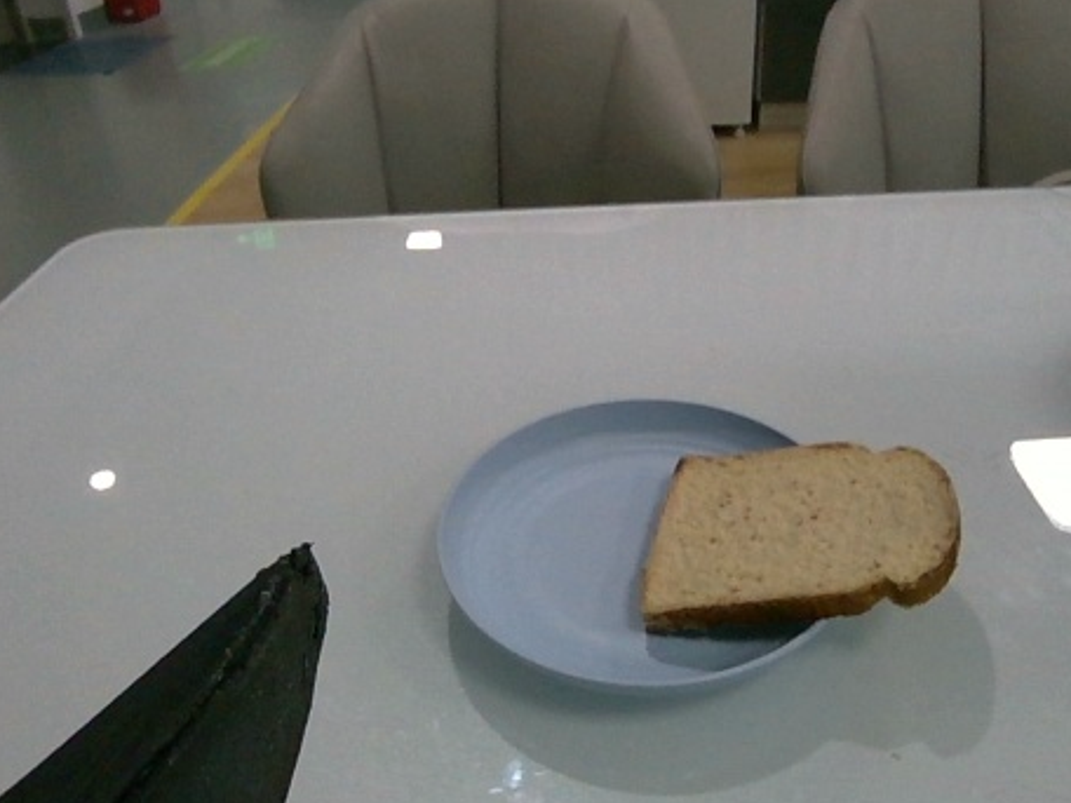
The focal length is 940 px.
**To place the bread at (x=797, y=534) at the plate at (x=548, y=522), which direction across the image would it travel, left or right?
(A) left (B) right**
(A) left

**Quick check: is the bread at (x=797, y=534) more than 67 mm wide?
(A) No (B) Yes**
(B) Yes

